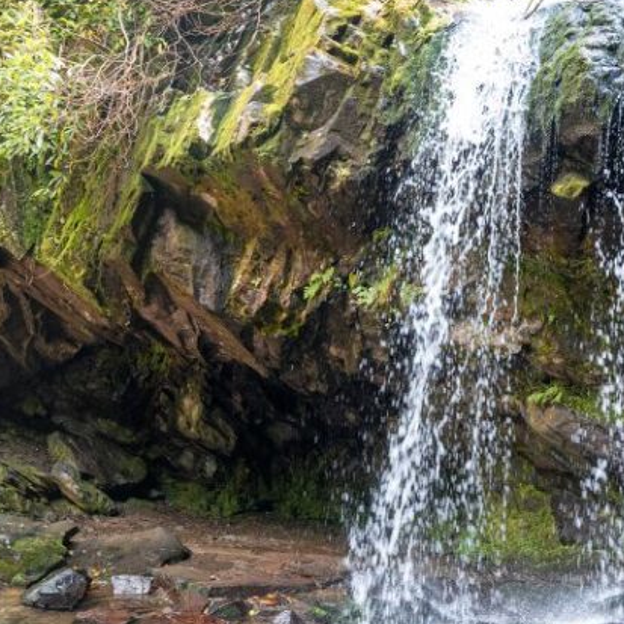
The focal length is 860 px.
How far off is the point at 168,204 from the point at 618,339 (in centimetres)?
425

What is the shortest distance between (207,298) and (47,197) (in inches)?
91.0

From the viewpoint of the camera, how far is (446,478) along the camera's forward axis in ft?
26.4

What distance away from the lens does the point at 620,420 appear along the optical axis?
664 cm

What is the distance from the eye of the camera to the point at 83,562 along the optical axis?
7741 millimetres

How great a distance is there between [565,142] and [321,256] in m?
2.47

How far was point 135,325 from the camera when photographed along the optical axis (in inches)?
371

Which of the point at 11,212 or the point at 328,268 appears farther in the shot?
the point at 11,212

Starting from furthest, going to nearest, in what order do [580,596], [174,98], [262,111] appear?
[174,98] > [262,111] > [580,596]

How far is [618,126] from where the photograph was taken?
597cm

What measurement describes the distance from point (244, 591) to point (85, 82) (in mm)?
5068

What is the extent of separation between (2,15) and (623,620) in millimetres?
8407

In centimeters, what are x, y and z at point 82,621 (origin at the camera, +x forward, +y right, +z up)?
(657, -171, -231)

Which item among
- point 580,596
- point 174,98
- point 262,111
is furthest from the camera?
point 174,98

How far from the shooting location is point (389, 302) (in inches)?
289

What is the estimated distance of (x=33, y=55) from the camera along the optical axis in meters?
8.54

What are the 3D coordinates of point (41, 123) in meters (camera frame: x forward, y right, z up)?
(8.43, -2.62, 1.83)

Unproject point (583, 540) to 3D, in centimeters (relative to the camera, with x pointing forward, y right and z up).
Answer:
(703, 225, -189)

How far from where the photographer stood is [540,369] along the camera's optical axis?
7.06 m

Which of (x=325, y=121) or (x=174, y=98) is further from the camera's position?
(x=174, y=98)

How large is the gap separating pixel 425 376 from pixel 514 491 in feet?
4.31

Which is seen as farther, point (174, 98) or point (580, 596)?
point (174, 98)

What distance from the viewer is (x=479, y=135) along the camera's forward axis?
22.3ft
